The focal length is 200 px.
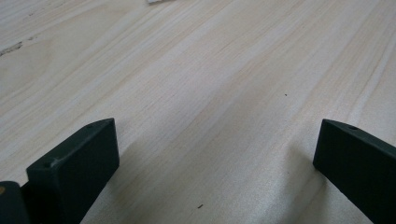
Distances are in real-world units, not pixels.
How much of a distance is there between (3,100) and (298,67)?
0.571ft

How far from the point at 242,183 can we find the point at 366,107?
8.4 centimetres

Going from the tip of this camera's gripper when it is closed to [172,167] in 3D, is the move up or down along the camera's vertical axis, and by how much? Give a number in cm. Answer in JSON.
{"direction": "down", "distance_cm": 1.9}

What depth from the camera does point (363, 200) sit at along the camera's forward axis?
0.217 feet

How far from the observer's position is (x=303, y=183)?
0.095 meters

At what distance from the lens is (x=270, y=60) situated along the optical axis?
128 mm

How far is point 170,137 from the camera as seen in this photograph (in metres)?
0.105

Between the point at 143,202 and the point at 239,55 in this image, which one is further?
the point at 239,55

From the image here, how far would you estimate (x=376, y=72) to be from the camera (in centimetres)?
12.3

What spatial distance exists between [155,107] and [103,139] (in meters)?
0.042

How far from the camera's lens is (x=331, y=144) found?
78mm

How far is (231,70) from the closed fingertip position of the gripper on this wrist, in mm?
36

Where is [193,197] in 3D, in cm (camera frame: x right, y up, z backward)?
(-0.2, -3.9, -9.2)

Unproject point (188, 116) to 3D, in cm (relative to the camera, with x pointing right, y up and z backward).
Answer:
(-0.5, -0.2, -11.0)

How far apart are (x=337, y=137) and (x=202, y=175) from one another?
0.191 ft

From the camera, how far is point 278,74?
123 millimetres

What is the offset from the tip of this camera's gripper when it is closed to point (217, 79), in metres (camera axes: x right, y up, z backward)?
(0.002, 0.027, -0.007)

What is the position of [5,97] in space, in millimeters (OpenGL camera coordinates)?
(-110, 8, -115)

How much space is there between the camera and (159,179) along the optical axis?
0.096 metres

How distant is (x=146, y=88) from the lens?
0.118 metres

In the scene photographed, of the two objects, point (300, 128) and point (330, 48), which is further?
point (330, 48)

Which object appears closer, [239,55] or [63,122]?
[63,122]

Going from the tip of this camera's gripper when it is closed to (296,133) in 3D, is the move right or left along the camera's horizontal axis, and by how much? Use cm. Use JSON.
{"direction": "right", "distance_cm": 4.2}

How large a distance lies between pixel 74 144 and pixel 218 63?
9.1cm

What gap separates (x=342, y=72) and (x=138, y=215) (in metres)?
0.138
